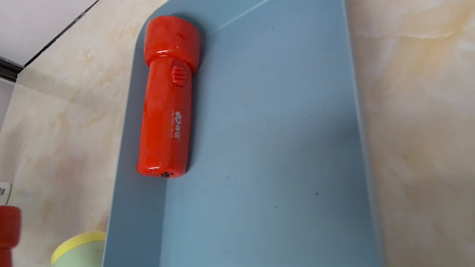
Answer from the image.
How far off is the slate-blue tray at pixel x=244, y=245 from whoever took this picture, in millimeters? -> about 182 millimeters
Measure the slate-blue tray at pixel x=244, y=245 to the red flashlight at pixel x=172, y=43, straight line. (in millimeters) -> about 153 millimeters
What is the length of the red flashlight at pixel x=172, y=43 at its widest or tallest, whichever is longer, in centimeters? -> about 11.9 centimeters
